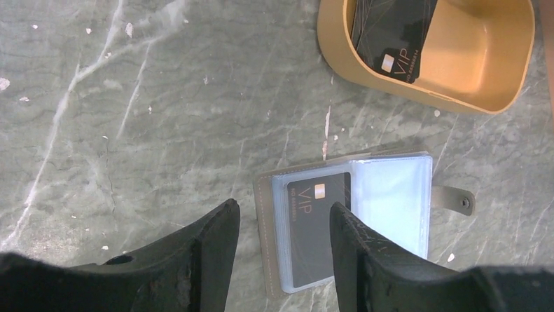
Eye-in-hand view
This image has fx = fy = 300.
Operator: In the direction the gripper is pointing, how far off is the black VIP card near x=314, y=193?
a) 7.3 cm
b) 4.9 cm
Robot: b) 4.9 cm
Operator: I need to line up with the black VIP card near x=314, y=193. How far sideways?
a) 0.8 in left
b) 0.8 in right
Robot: b) 0.8 in right
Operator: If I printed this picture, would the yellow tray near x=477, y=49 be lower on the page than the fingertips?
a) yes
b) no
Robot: b) no
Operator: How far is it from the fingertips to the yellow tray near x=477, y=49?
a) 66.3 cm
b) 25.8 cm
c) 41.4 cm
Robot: b) 25.8 cm
